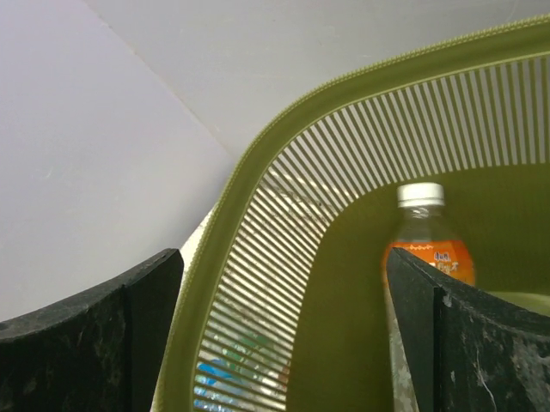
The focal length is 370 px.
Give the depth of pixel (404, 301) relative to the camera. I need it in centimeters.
12.3 centimetres
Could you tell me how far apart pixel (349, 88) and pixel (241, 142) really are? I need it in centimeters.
47.6 centimetres
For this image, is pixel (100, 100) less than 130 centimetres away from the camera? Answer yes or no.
yes
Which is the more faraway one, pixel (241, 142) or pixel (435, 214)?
pixel (241, 142)
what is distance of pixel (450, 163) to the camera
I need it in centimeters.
26.8 centimetres
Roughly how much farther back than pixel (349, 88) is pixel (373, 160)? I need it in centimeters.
3.7 centimetres
